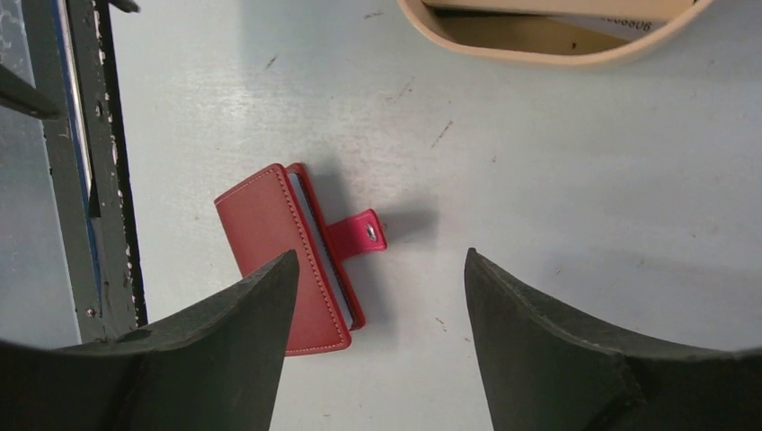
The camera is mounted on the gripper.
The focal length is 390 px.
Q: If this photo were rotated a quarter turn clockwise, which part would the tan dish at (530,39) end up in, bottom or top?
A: Bottom
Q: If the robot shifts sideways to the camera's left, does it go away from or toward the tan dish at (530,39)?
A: Away from
